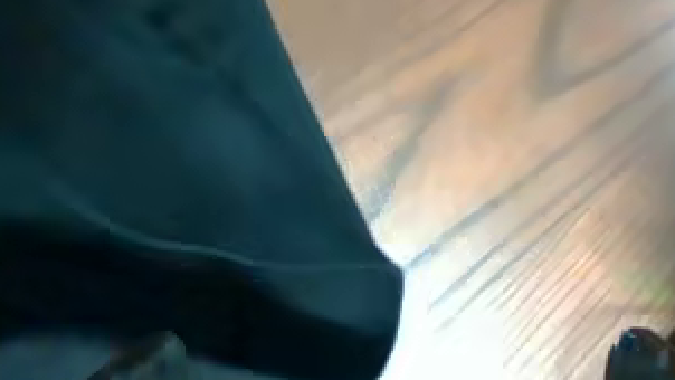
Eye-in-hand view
Query: From the camera, how far is the point at column 624, row 262? A rough figure will do.
Result: It's about 15 inches away.
Query: How far from the camera would you say the point at column 36, row 267 is? A rough figure will do.
Result: I'd say 11 inches.
Query: Is the camera closer to the black fabric seen at column 18, row 200 than to the point at column 649, row 137?
Result: yes
Query: Is it the point at column 392, row 325 or the point at column 7, row 329 that's closer to the camera?
Result: The point at column 7, row 329 is nearer.
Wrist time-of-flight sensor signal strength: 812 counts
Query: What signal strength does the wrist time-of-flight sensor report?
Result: The sensor reports a signal strength of 812 counts.
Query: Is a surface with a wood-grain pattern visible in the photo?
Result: Yes, it is.
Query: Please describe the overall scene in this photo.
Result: A large, dark item with a smooth, fabric-like appearance fills the left side of the view. To its right is a light brown surface with a wood-grain pattern and a bright glare near the bottom. The image is blurry, and a small dark object is partly visible in the lower right corner.
